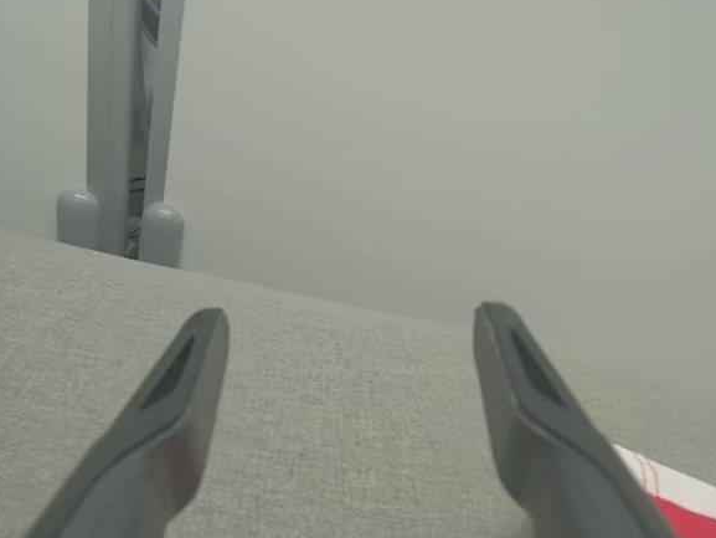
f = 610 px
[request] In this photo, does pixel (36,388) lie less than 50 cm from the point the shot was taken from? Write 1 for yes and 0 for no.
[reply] 1
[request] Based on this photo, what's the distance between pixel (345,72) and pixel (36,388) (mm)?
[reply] 380
